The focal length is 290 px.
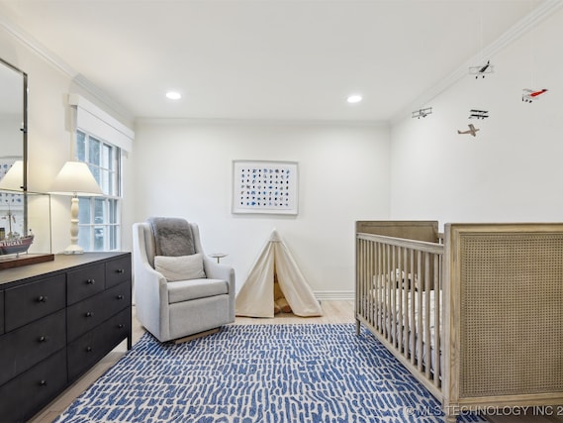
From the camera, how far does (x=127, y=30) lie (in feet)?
6.07

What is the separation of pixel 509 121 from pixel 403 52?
2.84 feet

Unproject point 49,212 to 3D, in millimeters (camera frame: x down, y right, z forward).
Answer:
(8, -1614, 1947)

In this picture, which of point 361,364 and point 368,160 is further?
point 368,160

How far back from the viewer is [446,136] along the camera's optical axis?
8.85 feet

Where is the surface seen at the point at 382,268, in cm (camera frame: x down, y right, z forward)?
(41, 72, 211)

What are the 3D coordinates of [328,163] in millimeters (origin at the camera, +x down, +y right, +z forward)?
(-613, 605, 3783)

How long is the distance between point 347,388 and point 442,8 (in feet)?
7.58

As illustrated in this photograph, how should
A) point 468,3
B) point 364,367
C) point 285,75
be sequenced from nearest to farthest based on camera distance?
point 468,3
point 364,367
point 285,75

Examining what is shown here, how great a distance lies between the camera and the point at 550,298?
1.40 m

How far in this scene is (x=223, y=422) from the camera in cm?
147

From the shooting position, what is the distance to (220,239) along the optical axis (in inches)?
144

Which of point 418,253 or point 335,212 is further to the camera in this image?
point 335,212

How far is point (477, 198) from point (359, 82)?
54.4 inches

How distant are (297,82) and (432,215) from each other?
5.90 ft

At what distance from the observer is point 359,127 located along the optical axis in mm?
3815

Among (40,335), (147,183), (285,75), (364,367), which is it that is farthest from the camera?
(147,183)

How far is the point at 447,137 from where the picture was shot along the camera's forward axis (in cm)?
268

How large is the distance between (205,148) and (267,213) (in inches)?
45.1

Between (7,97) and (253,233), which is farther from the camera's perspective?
(253,233)

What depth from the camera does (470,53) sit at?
2.24m

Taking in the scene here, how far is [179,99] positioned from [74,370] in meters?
2.50

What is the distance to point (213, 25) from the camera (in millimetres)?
1826
